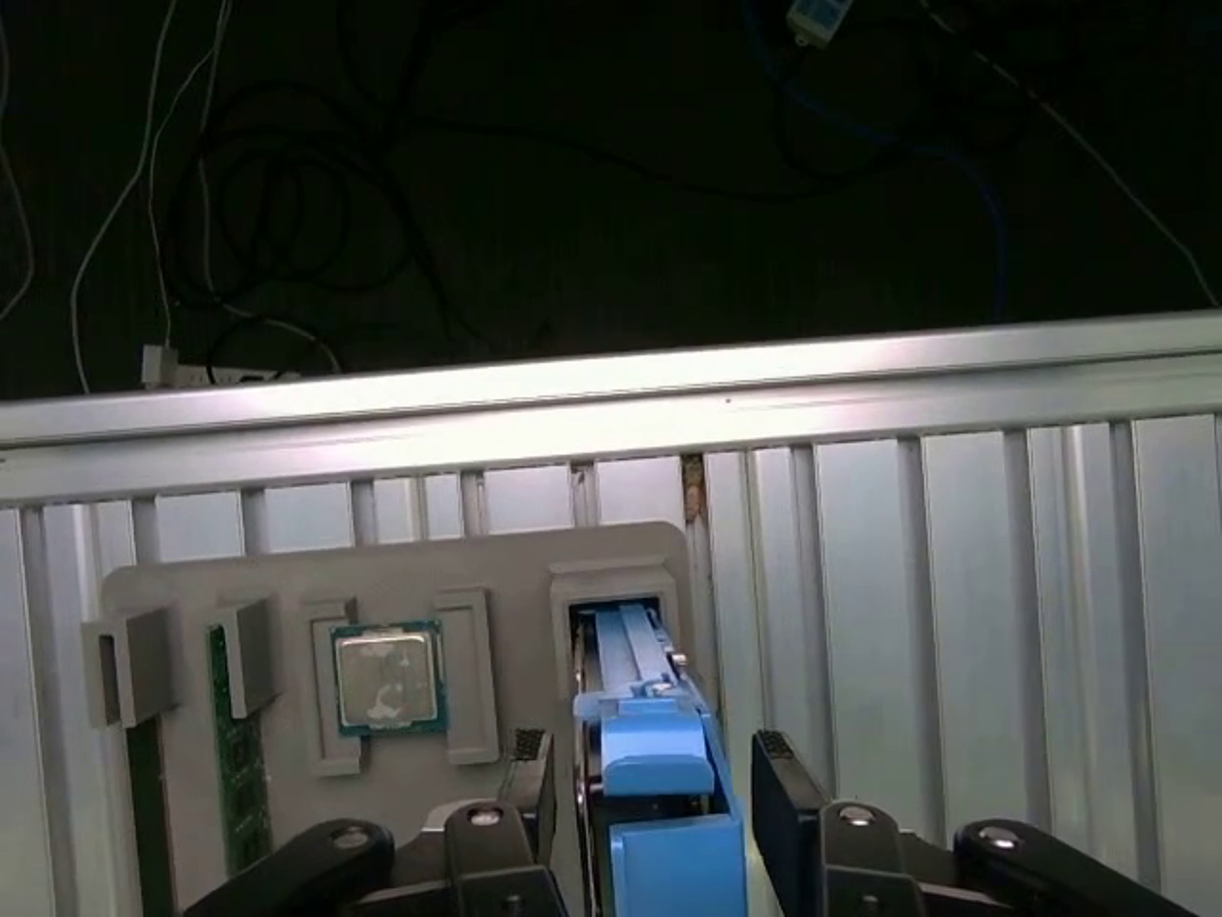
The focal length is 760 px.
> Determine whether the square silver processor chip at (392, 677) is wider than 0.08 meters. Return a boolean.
false
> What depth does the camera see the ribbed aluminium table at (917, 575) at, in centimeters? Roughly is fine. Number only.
28
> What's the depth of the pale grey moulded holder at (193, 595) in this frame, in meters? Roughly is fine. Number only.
0.26
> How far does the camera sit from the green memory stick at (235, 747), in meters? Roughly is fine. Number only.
0.24
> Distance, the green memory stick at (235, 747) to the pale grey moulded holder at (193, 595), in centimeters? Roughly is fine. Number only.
5
